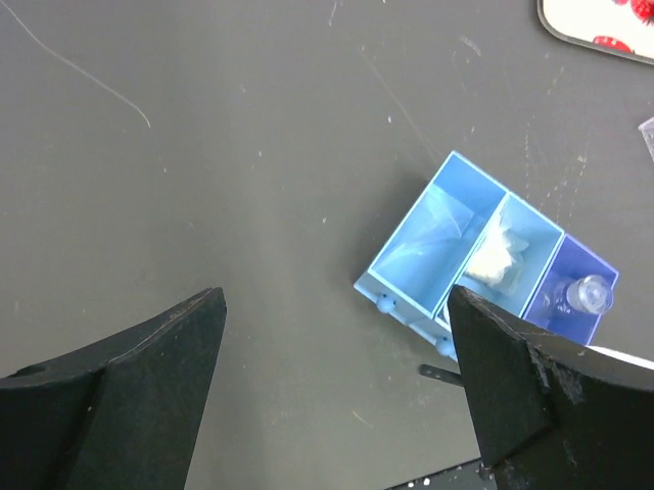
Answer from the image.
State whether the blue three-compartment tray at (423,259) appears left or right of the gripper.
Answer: right
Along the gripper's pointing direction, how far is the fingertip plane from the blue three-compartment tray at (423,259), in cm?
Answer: 20.1 centimeters
